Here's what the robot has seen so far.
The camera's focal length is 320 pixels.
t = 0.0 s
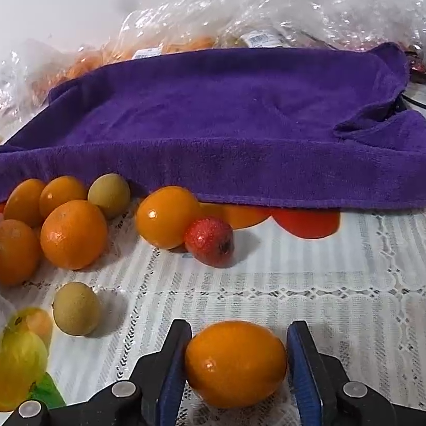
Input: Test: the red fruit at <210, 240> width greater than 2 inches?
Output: no
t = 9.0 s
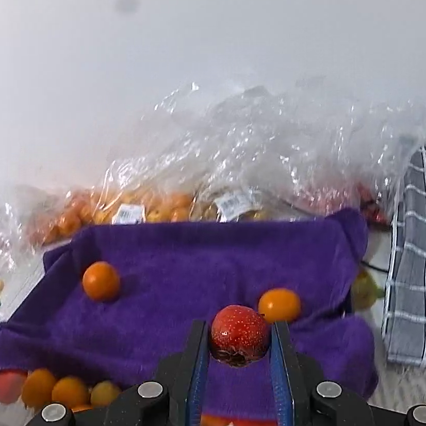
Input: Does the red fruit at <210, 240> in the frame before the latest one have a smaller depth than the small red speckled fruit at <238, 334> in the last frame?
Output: no
